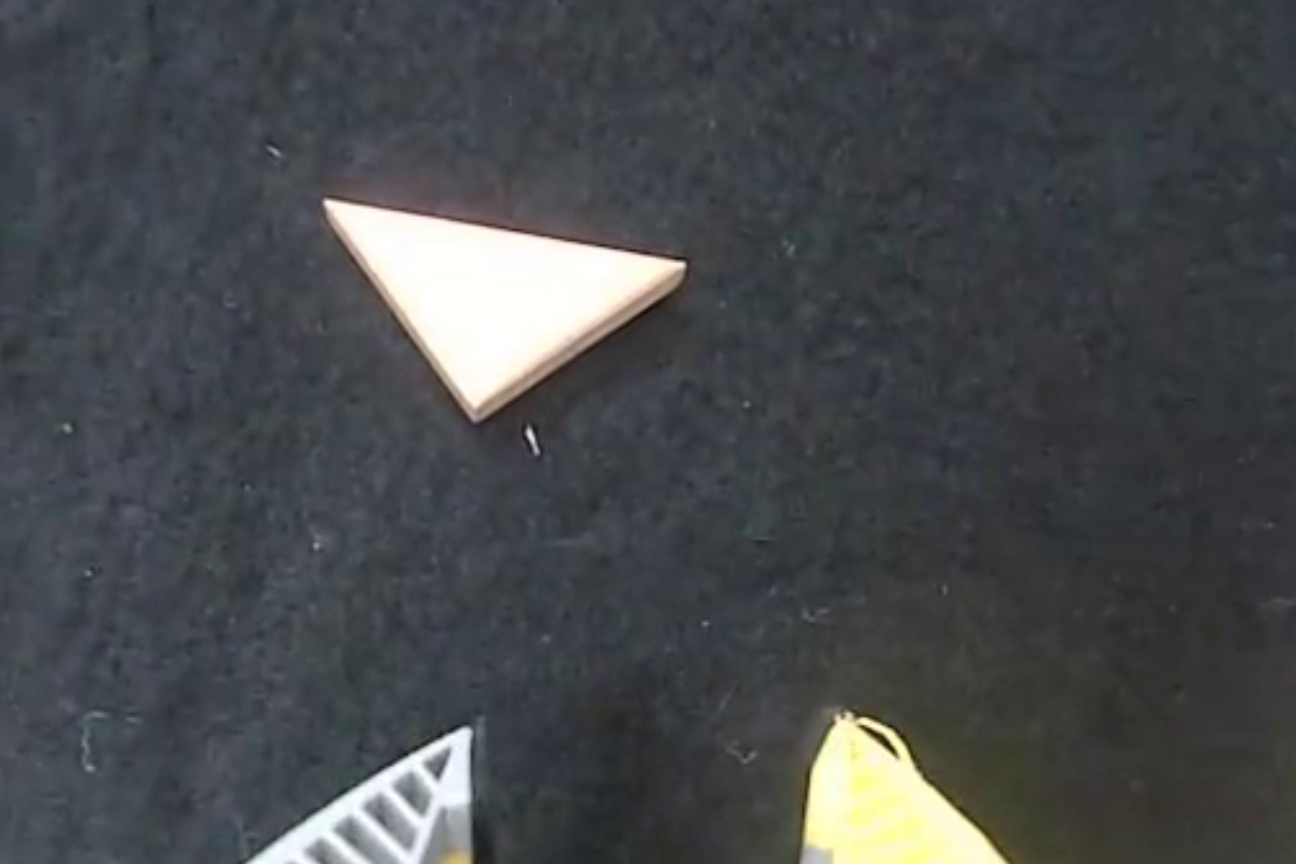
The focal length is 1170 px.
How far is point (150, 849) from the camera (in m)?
0.151
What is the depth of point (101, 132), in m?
0.167
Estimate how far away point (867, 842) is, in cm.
11.3
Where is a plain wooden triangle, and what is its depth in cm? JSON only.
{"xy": [497, 294], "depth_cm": 15.5}
